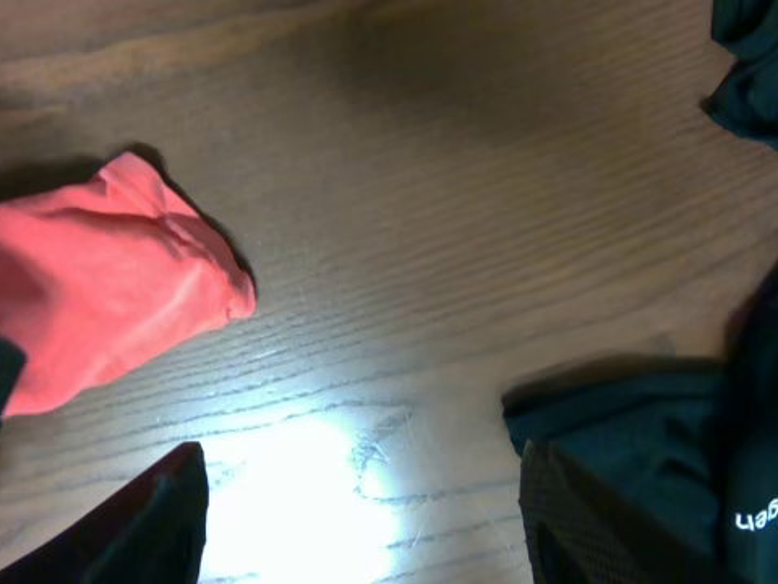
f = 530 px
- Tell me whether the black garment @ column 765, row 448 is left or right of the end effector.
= right
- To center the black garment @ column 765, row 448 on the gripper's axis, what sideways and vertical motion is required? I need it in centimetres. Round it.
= right by 18, down by 9
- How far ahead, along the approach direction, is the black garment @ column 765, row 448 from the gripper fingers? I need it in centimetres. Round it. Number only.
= 12
